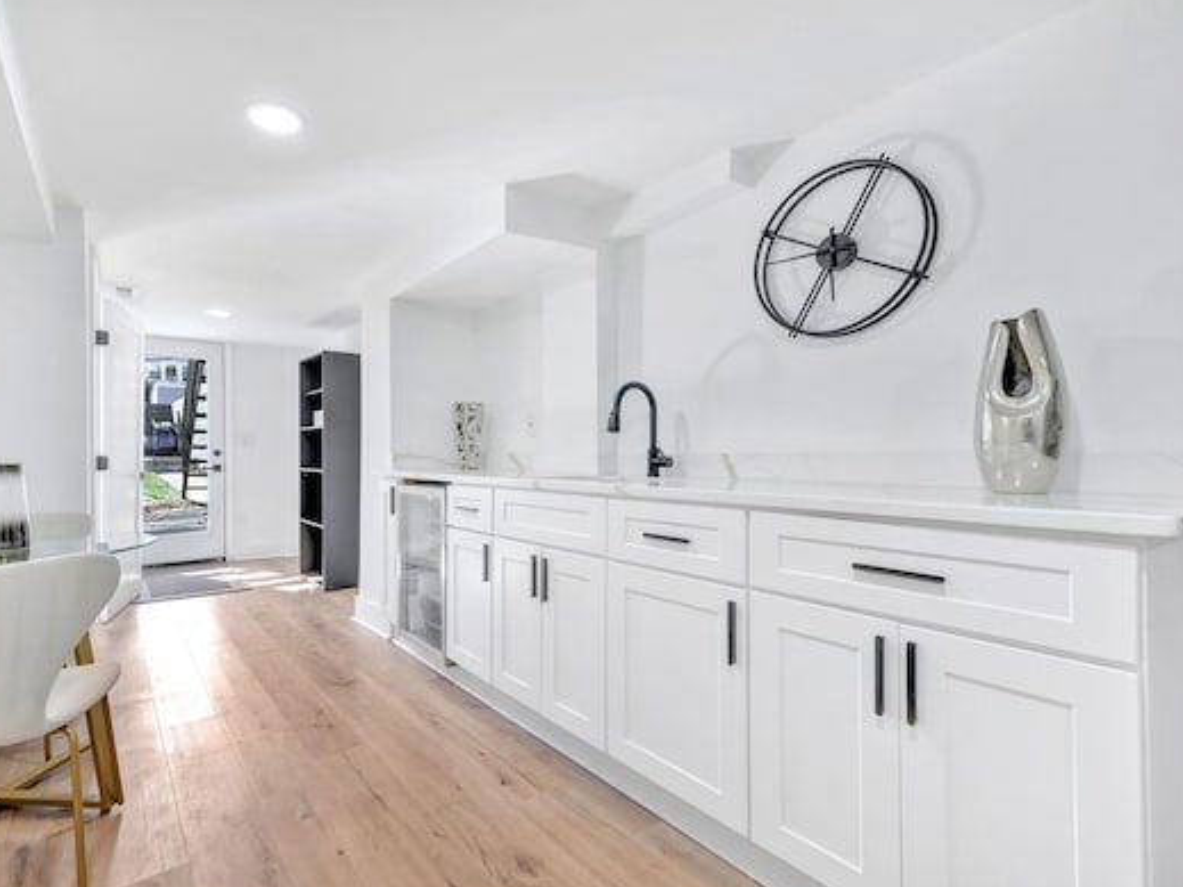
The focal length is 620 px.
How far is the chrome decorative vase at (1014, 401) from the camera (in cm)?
131.2
